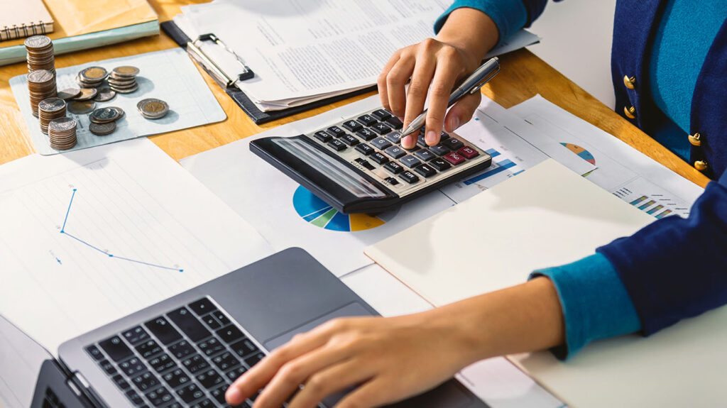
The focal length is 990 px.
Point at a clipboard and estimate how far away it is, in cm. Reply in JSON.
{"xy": [241, 94], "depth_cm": 86.0}
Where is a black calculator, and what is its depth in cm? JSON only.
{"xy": [370, 163], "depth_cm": 76.1}
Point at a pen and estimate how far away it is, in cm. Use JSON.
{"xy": [461, 91], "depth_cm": 81.2}
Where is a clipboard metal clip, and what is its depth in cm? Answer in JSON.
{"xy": [214, 65], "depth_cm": 88.0}
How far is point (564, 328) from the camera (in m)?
0.635
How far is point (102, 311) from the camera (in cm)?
65.7
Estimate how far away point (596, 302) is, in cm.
64.2
